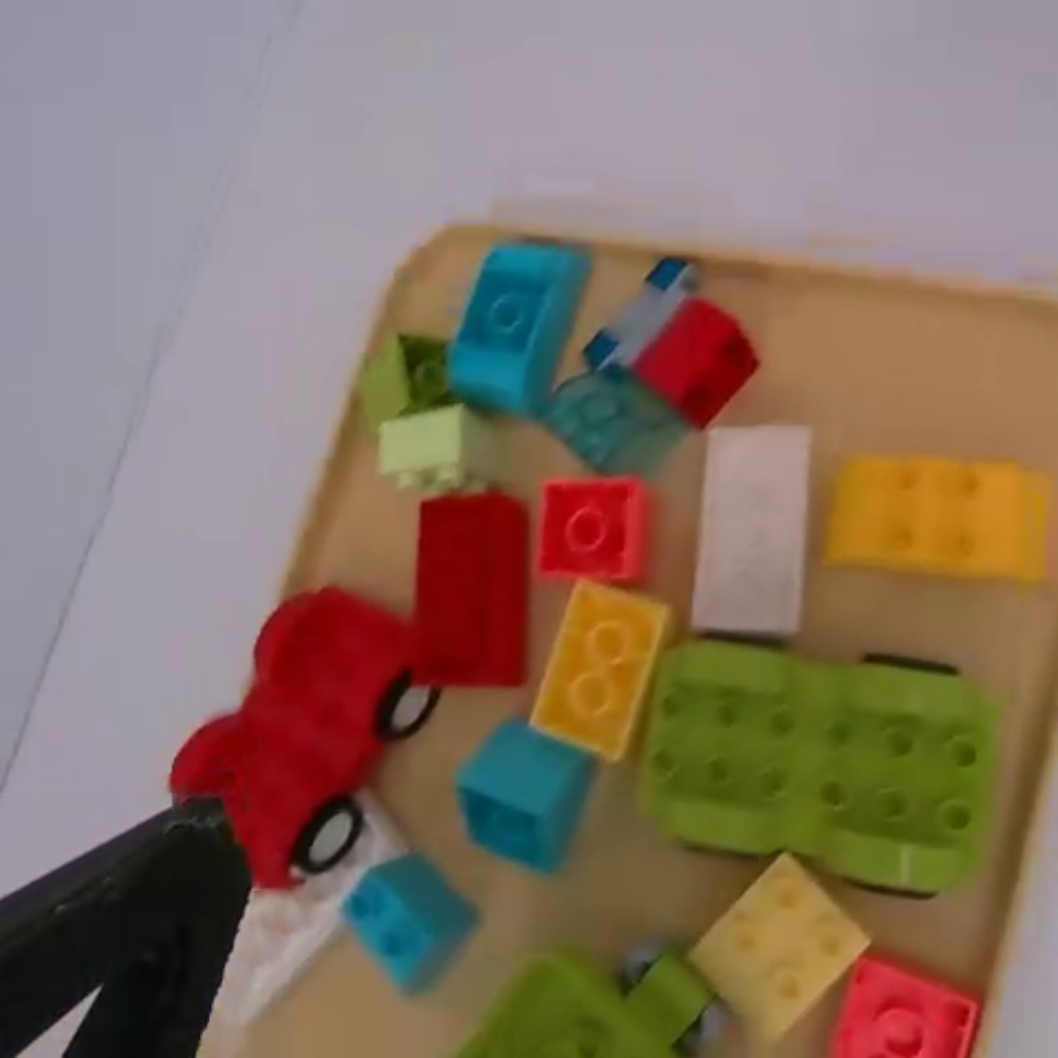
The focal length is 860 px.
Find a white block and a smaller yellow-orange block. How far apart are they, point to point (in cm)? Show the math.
White block: at (750, 571), depth ≈ 26.2 cm
Smaller yellow-orange block: at (613, 629), depth ≈ 26.3 cm
Offset across the image ≈ 4.5 cm
Depth offset = 26.3 − 26.2 = 0.1 cm
Straight-line distance = √(offset across the image² + depth offset²) = √(4.5² + 0.1²) = 4.5 cm
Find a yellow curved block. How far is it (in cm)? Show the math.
Position in the image: (926, 516)
Opposite edges: (832, 510), (1045, 524)
Apparent size = √((1045 − 832)² + (524 − 510)²) = 213 px
Actual size ≈ 5.9 cm
Distance = focal length × actual size ÷ apparent size = 860 × 5.9 ÷ 213 = 23.8 cm
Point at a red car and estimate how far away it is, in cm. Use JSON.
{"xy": [333, 693], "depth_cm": 28.6}
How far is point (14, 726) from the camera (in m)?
0.375
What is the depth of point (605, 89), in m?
0.336
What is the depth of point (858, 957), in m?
0.232
